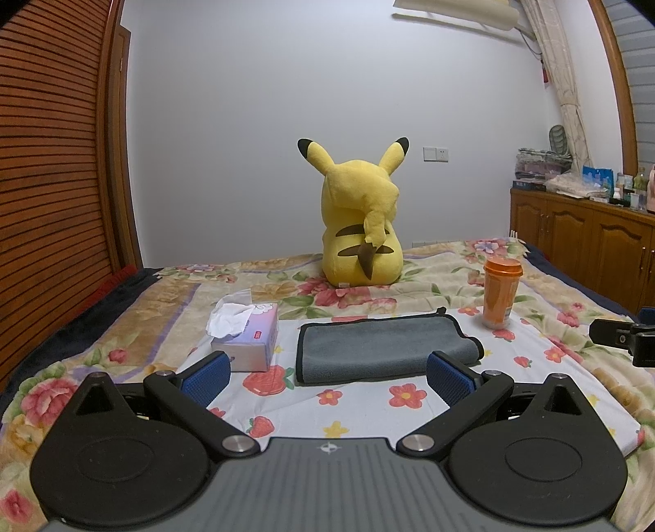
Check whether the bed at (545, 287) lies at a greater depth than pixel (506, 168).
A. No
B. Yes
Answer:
A
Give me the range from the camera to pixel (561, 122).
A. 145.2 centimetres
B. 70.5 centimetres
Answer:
A
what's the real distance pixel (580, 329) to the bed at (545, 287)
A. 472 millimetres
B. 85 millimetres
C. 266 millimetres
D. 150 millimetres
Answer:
C
